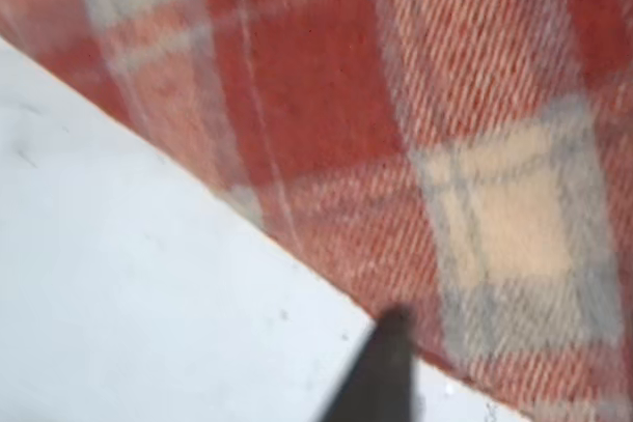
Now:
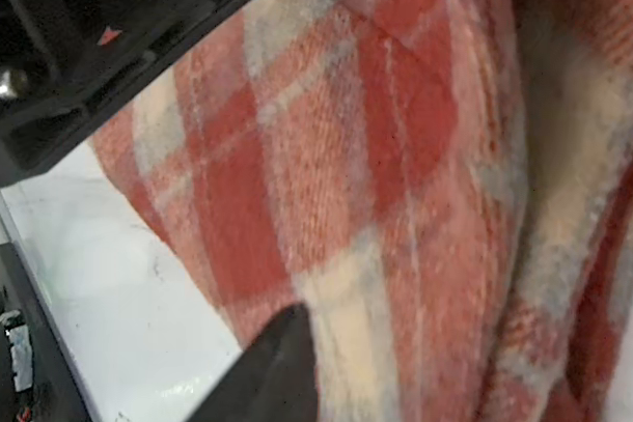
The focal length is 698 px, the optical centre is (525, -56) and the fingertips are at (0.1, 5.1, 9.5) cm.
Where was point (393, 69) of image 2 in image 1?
out of view
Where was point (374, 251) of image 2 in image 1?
[581, 120]
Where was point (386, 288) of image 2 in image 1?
[600, 158]
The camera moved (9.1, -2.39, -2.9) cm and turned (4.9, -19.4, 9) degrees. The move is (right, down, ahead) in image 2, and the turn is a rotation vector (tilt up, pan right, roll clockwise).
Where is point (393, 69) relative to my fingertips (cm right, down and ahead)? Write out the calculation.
In image 1: out of view, so can't triangulate
Depth by eye ≈ 16.1 cm
Right of the camera ≈ -3.0 cm
Down from the camera ≈ 2.7 cm
Offset = (right, down, depth) − fingertips = (-3.0, 2.7, 16.1) − (0.1, 5.1, 9.5) = (-3.1, -2.4, 6.6) cm
Between the fingers? no
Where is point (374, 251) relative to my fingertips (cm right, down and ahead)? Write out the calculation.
In image 1: (581, 120)
Lens distortion: small
Corrected for the turn = (581, 120) rotated by (-4.9, 19.4, -9) degrees = (877, 174)
Parallax in x = 877 − 374 = 503 px
Pixels from centre = 877 − 525 = 352 px
Depth = (focal length × move right − pixels from centre × move ahead) ÷ parallax = (698 × 9.1 − 352 × (-2.9)) ÷ 503 = (6351.8 − (-1020.8)) ÷ 503 = 7372.6 ÷ 503 = 14.7 cm
Right of the camera ≈ -3.2 cm
Down from the camera ≈ 6.0 cm
Offset = (right, down, depth) − fingertips = (-3.2, 6.0, 14.7) − (0.1, 5.1, 9.5) = (-3.3, 0.9, 5.2) cm
Between the fingers? no
